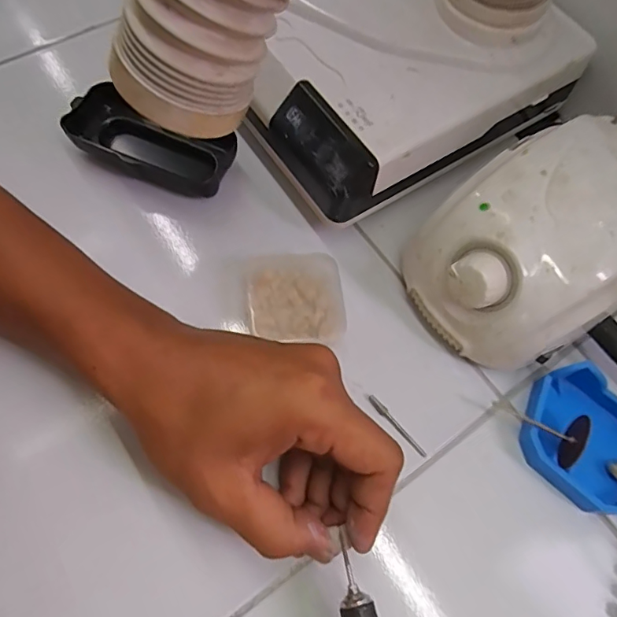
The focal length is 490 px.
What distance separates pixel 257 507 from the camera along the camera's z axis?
211mm

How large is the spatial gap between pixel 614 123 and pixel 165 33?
0.793 feet

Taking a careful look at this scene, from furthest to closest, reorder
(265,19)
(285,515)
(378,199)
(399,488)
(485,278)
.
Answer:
(378,199) > (399,488) > (485,278) > (285,515) > (265,19)

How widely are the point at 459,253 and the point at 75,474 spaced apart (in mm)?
234

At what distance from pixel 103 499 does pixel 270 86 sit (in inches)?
9.74

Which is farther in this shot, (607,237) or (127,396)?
(607,237)

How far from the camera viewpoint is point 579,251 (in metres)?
0.243

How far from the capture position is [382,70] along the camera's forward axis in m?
0.293

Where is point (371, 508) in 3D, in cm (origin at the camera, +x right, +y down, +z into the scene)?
(2.8, 8.9, 21.9)

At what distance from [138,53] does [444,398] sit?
0.233 metres

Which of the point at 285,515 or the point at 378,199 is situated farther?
the point at 378,199

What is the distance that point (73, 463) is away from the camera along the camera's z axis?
0.257 meters

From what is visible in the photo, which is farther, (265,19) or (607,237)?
(607,237)

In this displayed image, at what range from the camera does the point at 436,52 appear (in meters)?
0.303

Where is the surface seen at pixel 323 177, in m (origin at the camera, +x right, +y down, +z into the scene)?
(0.009, -0.076, 0.283)

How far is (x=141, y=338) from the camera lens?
231 mm

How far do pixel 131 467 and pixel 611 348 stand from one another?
272 mm

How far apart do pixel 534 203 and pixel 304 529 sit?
0.195m

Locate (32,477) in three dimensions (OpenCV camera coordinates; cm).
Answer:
(-14.5, 8.9, 25.6)

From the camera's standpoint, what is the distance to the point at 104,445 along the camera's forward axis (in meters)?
0.258

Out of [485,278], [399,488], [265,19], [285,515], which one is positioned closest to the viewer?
[265,19]

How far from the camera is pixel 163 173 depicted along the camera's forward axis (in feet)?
1.075

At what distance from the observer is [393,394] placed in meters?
0.284
